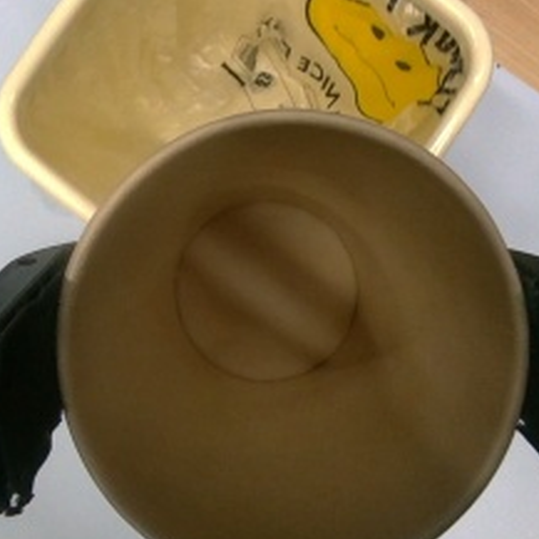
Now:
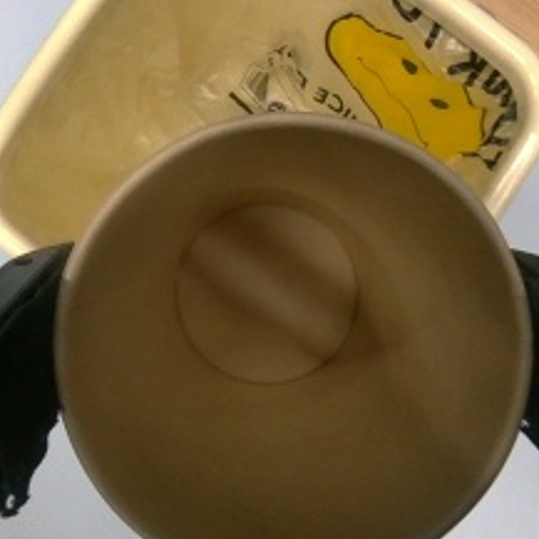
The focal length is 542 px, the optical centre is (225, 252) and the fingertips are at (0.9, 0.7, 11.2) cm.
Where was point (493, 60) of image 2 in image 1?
[442, 21]
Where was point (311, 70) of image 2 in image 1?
[294, 40]
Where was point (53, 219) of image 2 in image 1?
[64, 158]
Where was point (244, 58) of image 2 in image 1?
[235, 30]
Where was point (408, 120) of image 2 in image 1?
[378, 82]
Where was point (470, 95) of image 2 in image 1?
[426, 54]
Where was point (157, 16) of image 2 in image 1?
out of view
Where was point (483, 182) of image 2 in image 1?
[433, 127]
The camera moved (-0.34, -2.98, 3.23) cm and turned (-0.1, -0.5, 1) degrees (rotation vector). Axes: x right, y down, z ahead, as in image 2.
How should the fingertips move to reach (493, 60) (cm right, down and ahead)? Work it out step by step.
Match in image 1: (442, 21)
Lens distortion: small
With the camera's turn undone = (442, 21) rotated by (0.1, 0.5, -1) degrees = (444, 15)
Disparity in x = 444 - 493 = -49 px
Pixels from centre = 444 - 225 = 219 px
Depth = (focal length * move right - pixels from centre * move ahead) / disparity = (542 * (-0.34) - 219 * 3.23) / (-49) = (-184.28 - 707.37) / (-49) = -891.65 / (-49) = 18.2 cm
Right of the camera = (x - centre x) * depth / focal length = (493 - 225) * 18.2 / 542 = 9.0 cm
Down from the camera = (y - centre y) * depth / focal length = (60 - 252) * 18.2 / 542 = -6.4 cm
From the fingertips = (right, down, depth) - fingertips = (9.0, -6.4, 18.2) - (0.9, 0.7, 11.2) = (8.1, -7.1, 7.0) cm
Would closing now pinch that exact spot? no
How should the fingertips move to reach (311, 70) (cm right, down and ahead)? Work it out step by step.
Match in image 1: (294, 40)
Lens distortion: small
With the camera's turn undone = (294, 40) rotated by (0.1, 0.5, -1) degrees = (295, 37)
Disparity in y = 37 - 70 = -33 px
Pixels from centre = 37 - 252 = -215 px
Depth = (focal length * move down - pixels from centre * move ahead) / disparity = (542 * (-2.98) - (-215) * 3.23) / (-33) = (-1615.16 - (-694.45)) / (-33) = -920.71 / (-33) = 27.9 cm
Right of the camera = (x - centre x) * depth / focal length = (311 - 225) * 27.9 / 542 = 4.4 cm
Down from the camera = (y - centre y) * depth / focal length = (70 - 252) * 27.9 / 542 = -9.4 cm
From the fingertips = (right, down, depth) - fingertips = (4.4, -9.4, 27.9) - (0.9, 0.7, 11.2) = (3.5, -10.1, 16.7) cm
Would closing now pinch that exact spot? no
